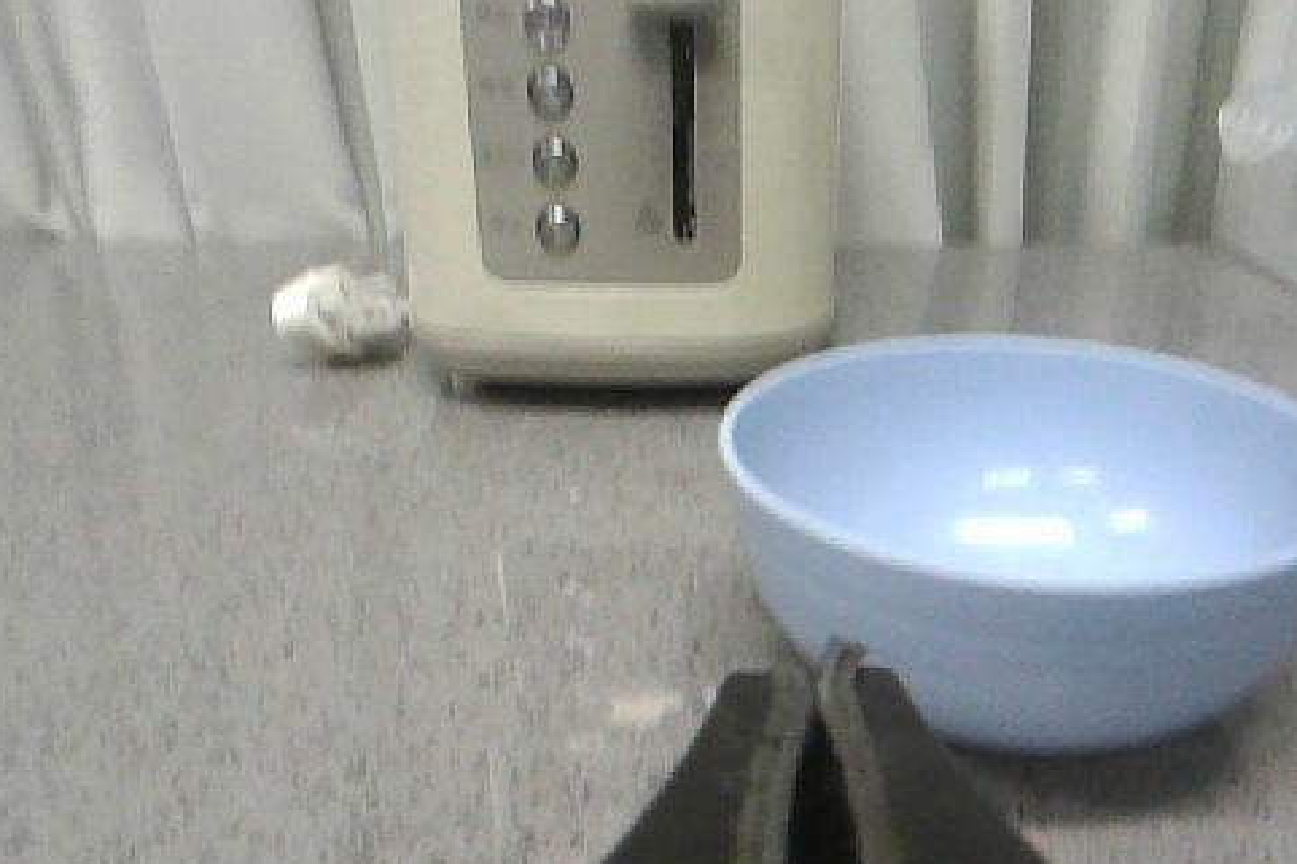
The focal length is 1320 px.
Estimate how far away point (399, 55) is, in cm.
40.8
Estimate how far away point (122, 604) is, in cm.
32.5
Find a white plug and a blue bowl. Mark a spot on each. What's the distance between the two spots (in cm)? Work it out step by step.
White plug: pixel (335, 310), depth ≈ 47.9 cm
Blue bowl: pixel (1083, 539), depth ≈ 33.3 cm
Difference across the image ≈ 25.1 cm
Depth difference = 47.9 - 33.3 = 14.6 cm
Distance = √(difference across the image² + depth difference²) = √(25.1² + 14.6²) = 29.0 cm
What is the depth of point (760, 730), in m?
0.11
